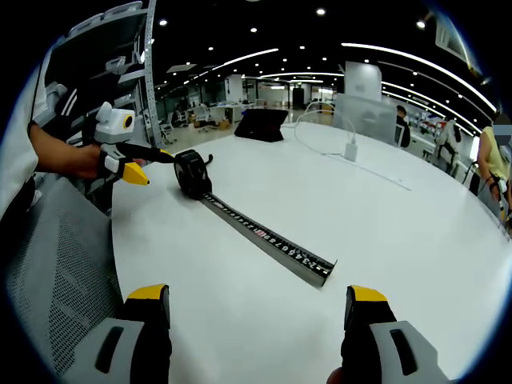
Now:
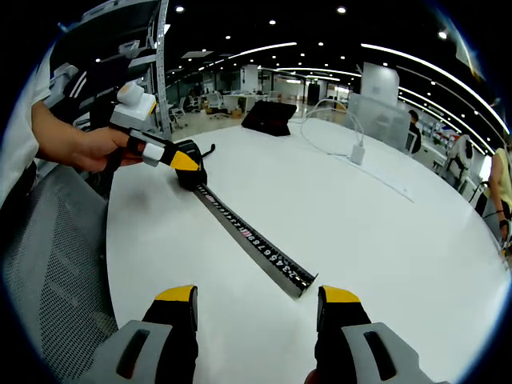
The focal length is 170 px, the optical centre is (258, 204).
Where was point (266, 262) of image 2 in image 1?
[285, 257]
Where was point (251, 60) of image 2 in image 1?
[235, 70]
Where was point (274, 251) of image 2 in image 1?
[291, 246]
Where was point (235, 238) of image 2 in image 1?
[250, 238]
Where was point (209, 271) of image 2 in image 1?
[229, 274]
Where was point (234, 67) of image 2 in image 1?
[218, 78]
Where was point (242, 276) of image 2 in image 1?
[263, 274]
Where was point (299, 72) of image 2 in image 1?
[282, 77]
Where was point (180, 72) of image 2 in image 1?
[165, 87]
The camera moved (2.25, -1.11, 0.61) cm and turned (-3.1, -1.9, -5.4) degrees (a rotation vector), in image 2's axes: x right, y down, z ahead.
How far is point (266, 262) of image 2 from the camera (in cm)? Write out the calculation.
Same point in image 1: (285, 257)
Lens distortion: small
With the camera's turn undone = (285, 257) rotated by (3.1, 1.9, 5.4) degrees = (286, 250)
Shift in x = 286 - 266 = 20 px
Pixels from centre = 286 - 258 = 28 px
Depth = (focal length · move right - pixels from centre · move ahead) / shift = (170 · 2.25 - 28 · 0.61) / 20 = (382.5 - 17.08) / 20 = 365.42 / 20 = 18.3 cm
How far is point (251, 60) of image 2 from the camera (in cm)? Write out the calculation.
Same point in image 1: (235, 70)
Lens distortion: too large to triangulate
Depth by eye ≈ 431.4 cm
